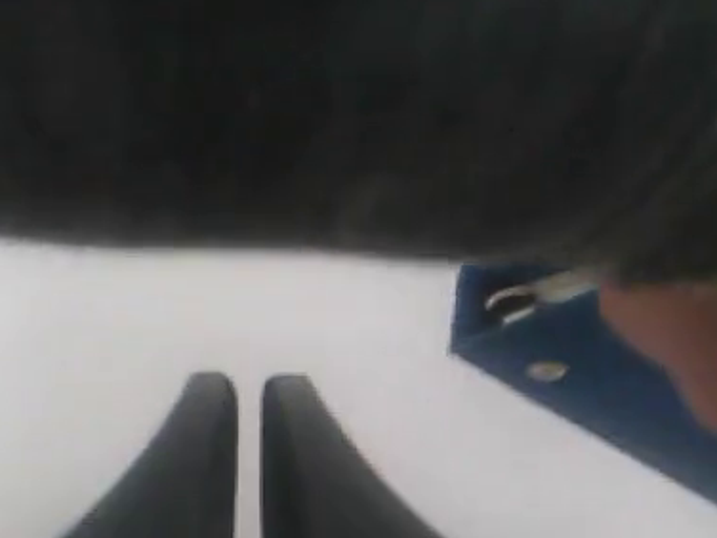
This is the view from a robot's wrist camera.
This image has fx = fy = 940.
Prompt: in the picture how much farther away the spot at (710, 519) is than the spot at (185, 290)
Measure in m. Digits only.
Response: 0.102

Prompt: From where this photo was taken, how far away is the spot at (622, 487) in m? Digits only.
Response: 0.753

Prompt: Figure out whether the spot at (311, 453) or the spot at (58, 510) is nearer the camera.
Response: spot at (311, 453)

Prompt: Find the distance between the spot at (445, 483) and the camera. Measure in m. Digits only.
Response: 0.732

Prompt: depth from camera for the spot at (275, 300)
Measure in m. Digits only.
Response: 0.680

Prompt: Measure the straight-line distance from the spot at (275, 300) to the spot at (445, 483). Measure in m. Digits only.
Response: 0.193

